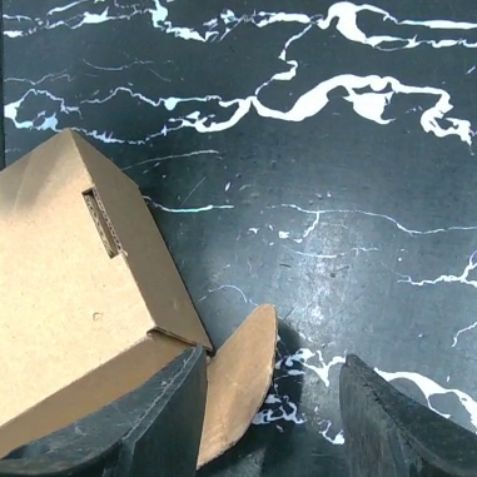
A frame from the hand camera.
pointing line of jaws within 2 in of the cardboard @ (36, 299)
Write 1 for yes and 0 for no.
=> 0
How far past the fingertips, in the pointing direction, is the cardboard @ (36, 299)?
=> Close to 2.7 cm.
